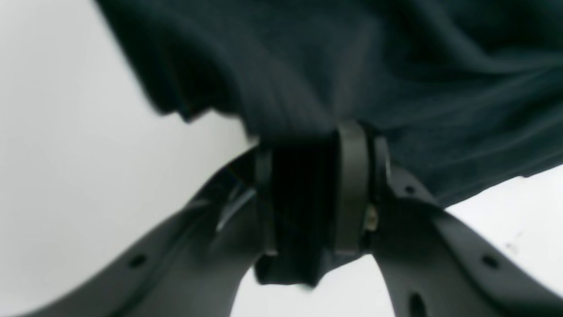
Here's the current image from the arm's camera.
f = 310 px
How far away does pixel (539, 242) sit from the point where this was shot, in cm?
About 19.5 cm

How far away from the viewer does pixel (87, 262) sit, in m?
About 0.154 m

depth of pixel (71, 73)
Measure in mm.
About 146 mm

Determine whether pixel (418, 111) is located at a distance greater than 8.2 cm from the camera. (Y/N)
Y

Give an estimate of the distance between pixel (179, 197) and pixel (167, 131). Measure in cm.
About 3.2 cm

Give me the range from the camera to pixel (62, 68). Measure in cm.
About 14.5 cm

